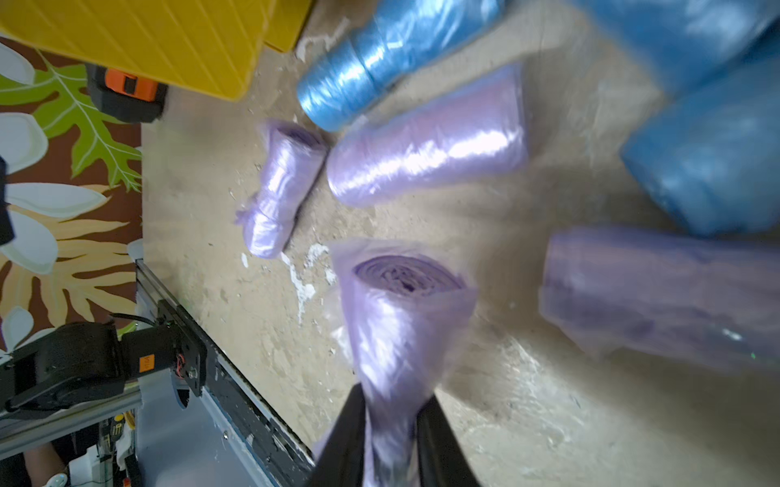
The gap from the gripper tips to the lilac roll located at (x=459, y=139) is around 10 cm.
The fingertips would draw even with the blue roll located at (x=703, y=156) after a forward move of 1 cm.
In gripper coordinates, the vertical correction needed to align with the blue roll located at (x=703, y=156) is 8 cm up.
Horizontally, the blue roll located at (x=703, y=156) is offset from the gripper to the right.
